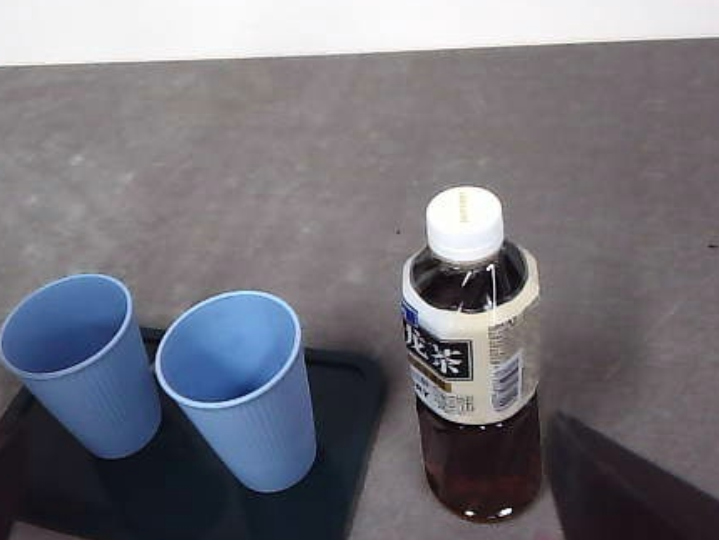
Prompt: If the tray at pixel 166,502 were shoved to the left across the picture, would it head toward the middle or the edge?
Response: the edge

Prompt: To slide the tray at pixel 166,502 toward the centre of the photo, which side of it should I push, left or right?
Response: left

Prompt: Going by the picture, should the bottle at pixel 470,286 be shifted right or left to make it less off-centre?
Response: left

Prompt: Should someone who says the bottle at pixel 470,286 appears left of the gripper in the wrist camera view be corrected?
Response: yes

